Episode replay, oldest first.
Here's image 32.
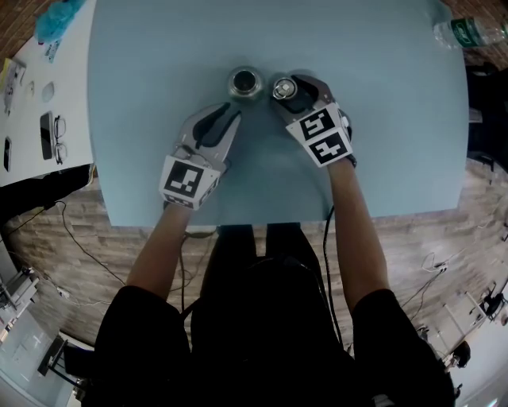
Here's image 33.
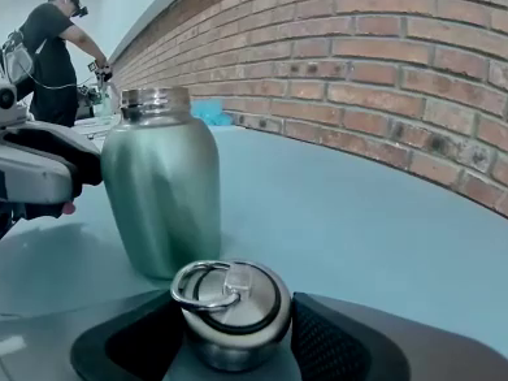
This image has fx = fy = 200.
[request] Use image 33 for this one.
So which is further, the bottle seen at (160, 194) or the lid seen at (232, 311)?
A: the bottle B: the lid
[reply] A
